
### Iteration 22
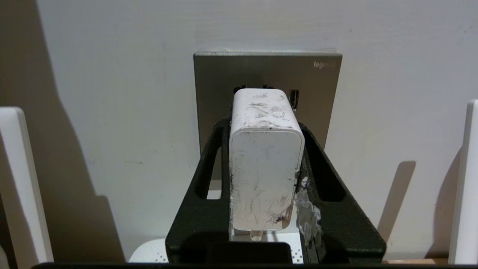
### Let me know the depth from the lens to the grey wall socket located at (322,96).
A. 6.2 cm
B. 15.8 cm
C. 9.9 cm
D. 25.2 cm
B. 15.8 cm

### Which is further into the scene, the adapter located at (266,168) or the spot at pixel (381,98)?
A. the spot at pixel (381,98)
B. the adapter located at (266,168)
A. the spot at pixel (381,98)


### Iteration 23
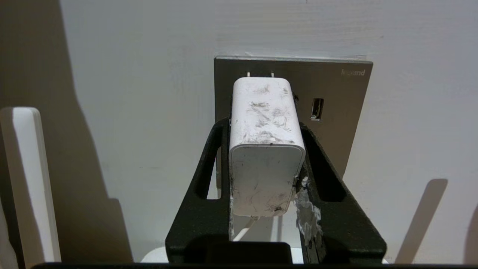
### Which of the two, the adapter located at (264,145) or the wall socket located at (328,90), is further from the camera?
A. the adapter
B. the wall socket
B. the wall socket

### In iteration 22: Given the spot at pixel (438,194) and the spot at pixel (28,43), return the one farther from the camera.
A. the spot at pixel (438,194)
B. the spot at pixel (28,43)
A. the spot at pixel (438,194)

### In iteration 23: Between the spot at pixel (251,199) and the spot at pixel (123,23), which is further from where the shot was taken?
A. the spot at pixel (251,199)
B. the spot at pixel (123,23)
B. the spot at pixel (123,23)

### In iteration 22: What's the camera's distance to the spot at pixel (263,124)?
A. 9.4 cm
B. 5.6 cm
A. 9.4 cm

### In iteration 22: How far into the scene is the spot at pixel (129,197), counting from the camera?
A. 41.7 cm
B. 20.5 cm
B. 20.5 cm

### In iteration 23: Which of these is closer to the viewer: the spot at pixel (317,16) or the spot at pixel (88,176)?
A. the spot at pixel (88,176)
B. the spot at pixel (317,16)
B. the spot at pixel (317,16)

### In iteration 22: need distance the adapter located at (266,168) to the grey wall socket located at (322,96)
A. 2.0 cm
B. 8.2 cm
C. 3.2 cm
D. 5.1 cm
B. 8.2 cm

